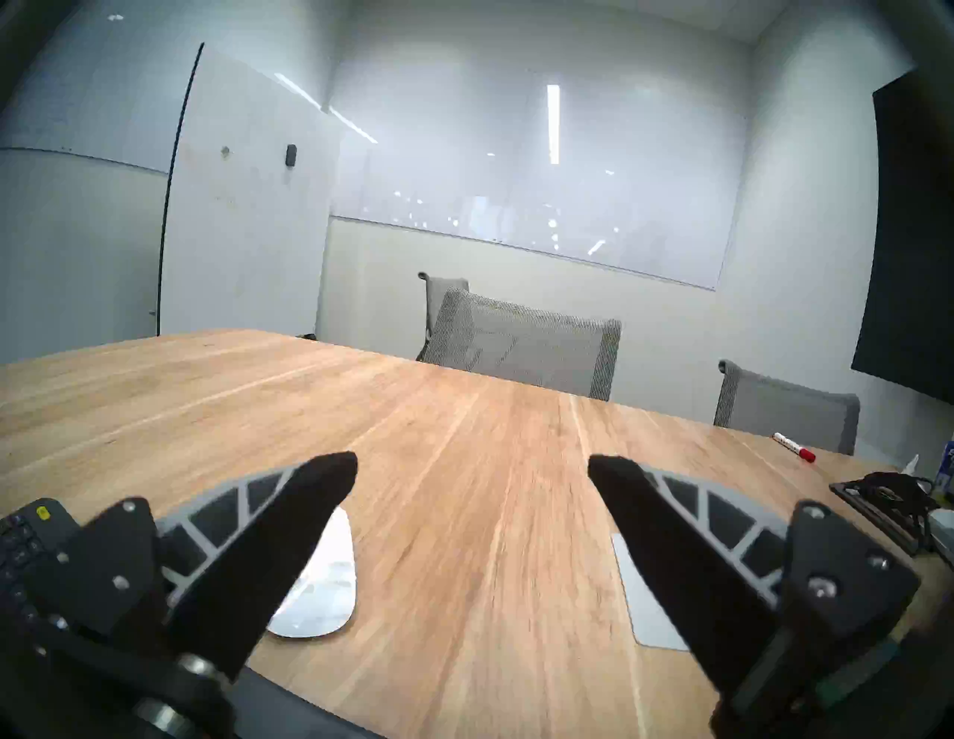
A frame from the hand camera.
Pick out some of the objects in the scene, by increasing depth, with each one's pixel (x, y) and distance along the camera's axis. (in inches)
- white computer mouse: [322, 599], 7.1 in
- white trackpad: [651, 626], 8.3 in
- gray mesh chair: [749, 401], 31.6 in
- gray mesh chair: [471, 332], 36.3 in
- gray mesh chair: [436, 288], 64.9 in
- white whiteboard: [252, 176], 70.4 in
- white whiteboard: [599, 135], 87.1 in

